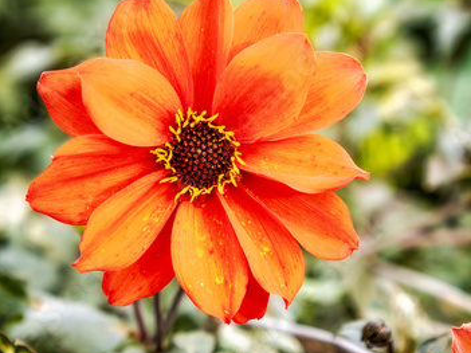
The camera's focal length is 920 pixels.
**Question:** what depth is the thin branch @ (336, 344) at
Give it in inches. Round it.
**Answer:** Around 10in.

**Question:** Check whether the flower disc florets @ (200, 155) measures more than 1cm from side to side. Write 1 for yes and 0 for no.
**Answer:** 1

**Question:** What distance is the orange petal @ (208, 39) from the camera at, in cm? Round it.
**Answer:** Around 23cm.

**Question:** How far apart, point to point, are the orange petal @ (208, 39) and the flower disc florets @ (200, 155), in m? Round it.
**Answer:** It comes to 0.03m.

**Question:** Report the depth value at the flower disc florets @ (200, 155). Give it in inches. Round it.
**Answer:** I'd estimate 9in.

